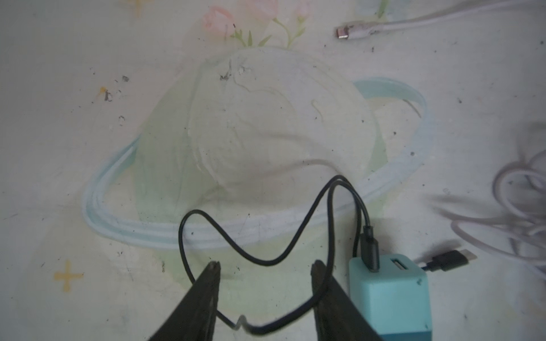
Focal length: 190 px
### In this image, is the teal plug at (389, 293) less than 4 centimetres from the tips of the fingers? (Y/N)
N

